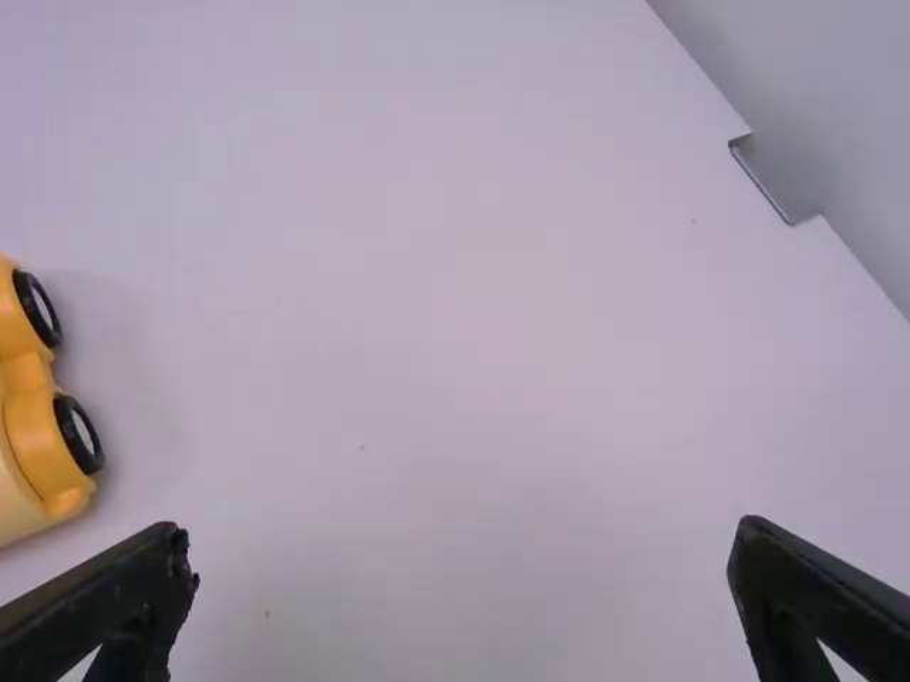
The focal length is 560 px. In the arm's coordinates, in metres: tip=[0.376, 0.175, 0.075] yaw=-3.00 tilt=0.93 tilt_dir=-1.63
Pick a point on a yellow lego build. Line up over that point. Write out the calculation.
Yellow lego build: at (51, 453)
Where the gripper would land: (380, 583)
Offset right in the picture ≈ -0.100 m
Offset up in the picture ≈ 0.031 m
Picture right, in the arm's axes = (cos(yaw), sin(yaw)) = (cos(-3.00), sin(-3.00)) = (-0.990, -0.141)
Picture up, in the arm's axes = (-sin(yaw), cos(yaw)) = (0.141, -0.990)
Move = offset right × picture right + offset up × picture up = -0.100 × (-0.990, -0.141) + 0.031 × (0.141, -0.990) = (0.103, -0.017) m
New position = tip + move = (0.376, 0.175) + (0.103, -0.017) = (0.479, 0.158) m
Length of the move = √(0.103² + (-0.017)²) = 0.104 m
Lined up before moving (within 0.02 m)? 0.104 ≥ 0.02, so no
